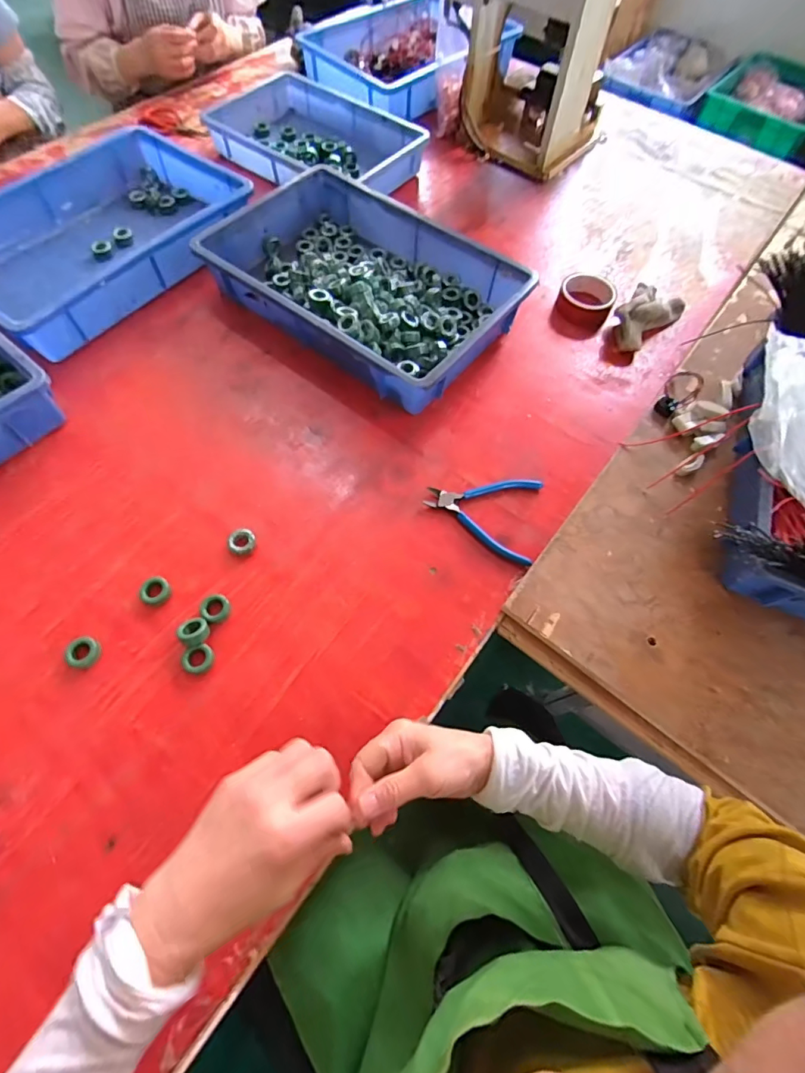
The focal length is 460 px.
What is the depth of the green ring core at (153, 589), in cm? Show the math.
Edges: (138, 592), (172, 592)
True size across the line of sight ~ 3.7 cm
Size in the image = 172 - 138 = 34 px
Distance from the camera = focal length * true size / size in the image = 460 * 3.7 / 34 = 50.1 cm
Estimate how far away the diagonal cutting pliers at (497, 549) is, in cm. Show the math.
Edges: (427, 488), (542, 488)
True size across the line of sight ~ 14.4 cm
Size in the image = 542 - 427 = 115 px
Distance from the camera = focal length * true size / size in the image = 460 * 14.4 / 115 = 57.6 cm
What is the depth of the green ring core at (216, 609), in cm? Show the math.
Edges: (199, 609), (230, 609)
True size across the line of sight ~ 3.5 cm
Size in the image = 230 - 199 = 31 px
Distance from the camera = focal length * true size / size in the image = 460 * 3.5 / 31 = 51.9 cm
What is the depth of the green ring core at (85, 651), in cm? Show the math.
Edges: (64, 653), (101, 653)
True size across the line of sight ~ 3.9 cm
Size in the image = 101 - 64 = 37 px
Distance from the camera = focal length * true size / size in the image = 460 * 3.9 / 37 = 48.5 cm
